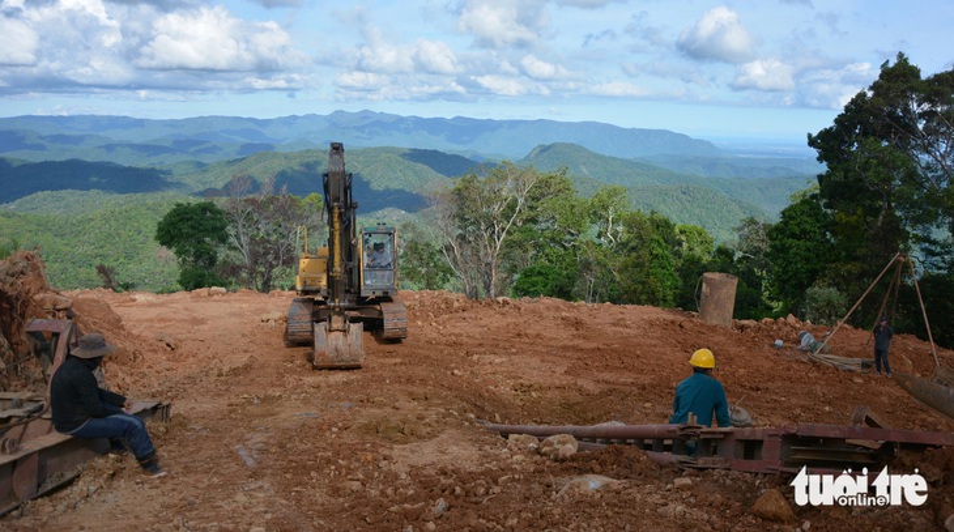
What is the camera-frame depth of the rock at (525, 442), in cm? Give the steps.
Edge pixels: (506, 440), (539, 444)
Real size parallel to the image plane ≈ 37.6 cm
Apparent size = √((539 − 506)² + (444 − 440)²) = 33 px
Focal length ≈ 710 px
Distance from the camera = focal length × real size / apparent size = 710 × 37.6 / 33 = 809.0 cm
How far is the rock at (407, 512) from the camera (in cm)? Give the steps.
Edge pixels: (388, 510), (425, 506)
Real size parallel to the image plane ≈ 31.5 cm
Apparent size = √((425 − 388)² + (510 − 506)²) = 37 px
Distance from the camera = focal length × real size / apparent size = 710 × 31.5 / 37 = 604.5 cm
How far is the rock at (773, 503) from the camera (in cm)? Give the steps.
Edge pixels: (751, 512), (794, 512)
Real size parallel to the image plane ≈ 30.5 cm
Apparent size = 794 − 751 = 43 px
Distance from the camera = focal length × real size / apparent size = 710 × 30.5 / 43 = 503.6 cm
